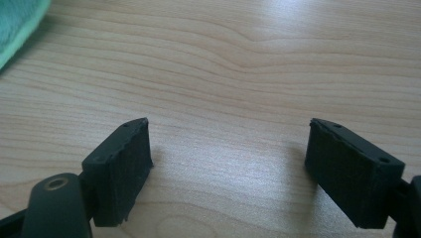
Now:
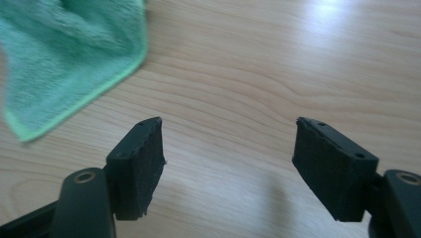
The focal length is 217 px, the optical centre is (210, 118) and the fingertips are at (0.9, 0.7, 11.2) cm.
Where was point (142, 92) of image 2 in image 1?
[75, 51]
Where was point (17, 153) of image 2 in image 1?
out of view
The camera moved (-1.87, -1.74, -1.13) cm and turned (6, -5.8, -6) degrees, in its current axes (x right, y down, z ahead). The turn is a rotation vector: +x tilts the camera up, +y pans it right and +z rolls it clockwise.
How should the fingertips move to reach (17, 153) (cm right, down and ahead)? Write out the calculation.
In image 1: out of view, so can't triangulate
Estimated depth ≈ 13.6 cm
Right of the camera = (x - centre x) · depth / focal length = (17 - 210) · 13.6 / 217 = -12.1 cm
Down from the camera = (y - centre y) · depth / focal length = (153 - 118) · 13.6 / 217 = 2.2 cm
Offset = (right, down, depth) - fingertips = (-12.1, 2.2, 13.6) - (0.9, 0.7, 11.2) = (-13.0, 1.5, 2.4) cm
Would the fingertips close on that exact spot? no
